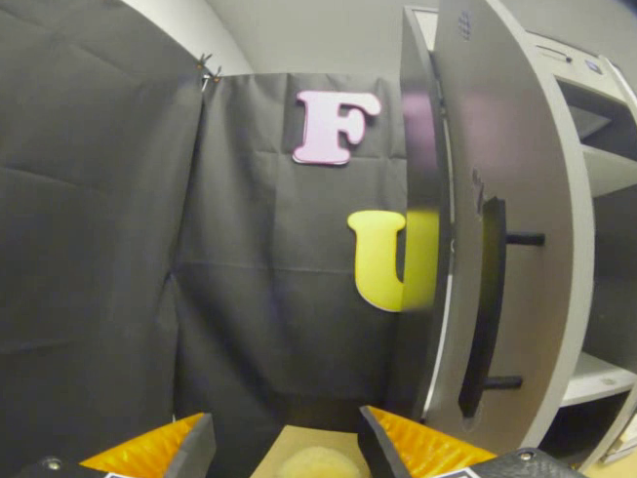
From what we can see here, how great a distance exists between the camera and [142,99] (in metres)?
0.72

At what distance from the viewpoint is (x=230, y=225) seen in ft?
2.90

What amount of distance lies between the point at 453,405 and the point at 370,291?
559 mm

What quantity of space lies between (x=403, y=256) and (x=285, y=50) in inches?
100.37

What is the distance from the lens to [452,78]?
0.33 m

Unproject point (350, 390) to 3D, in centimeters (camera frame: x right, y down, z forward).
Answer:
(10.5, 49.7, 80.8)

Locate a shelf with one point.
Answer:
(594, 379)

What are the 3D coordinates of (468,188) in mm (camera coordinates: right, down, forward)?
(171, -66, 323)

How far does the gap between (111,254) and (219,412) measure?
62.9cm

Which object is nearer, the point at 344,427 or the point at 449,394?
the point at 449,394

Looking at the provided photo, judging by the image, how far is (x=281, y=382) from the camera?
0.81m

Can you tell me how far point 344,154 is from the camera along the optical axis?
95.8 centimetres

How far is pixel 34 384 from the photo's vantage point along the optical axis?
0.36 meters

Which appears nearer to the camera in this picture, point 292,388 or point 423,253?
point 423,253

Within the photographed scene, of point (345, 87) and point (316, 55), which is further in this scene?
point (316, 55)

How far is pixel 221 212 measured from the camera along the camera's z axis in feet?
2.92

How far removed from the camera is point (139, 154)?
28.34 inches

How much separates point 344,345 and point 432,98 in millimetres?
717
